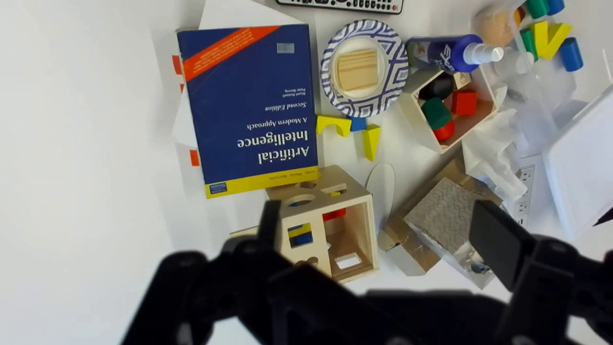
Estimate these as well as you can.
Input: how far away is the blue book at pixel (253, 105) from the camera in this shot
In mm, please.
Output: It's about 522 mm away.
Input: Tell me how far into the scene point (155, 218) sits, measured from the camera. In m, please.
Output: 0.589 m.
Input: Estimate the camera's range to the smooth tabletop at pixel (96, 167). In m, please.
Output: It's 0.536 m away.
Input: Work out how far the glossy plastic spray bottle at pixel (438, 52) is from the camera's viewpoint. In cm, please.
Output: Roughly 51.8 cm from the viewpoint.
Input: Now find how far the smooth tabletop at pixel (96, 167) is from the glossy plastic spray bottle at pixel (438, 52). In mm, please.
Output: Close to 543 mm.
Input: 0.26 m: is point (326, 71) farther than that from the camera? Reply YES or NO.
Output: YES
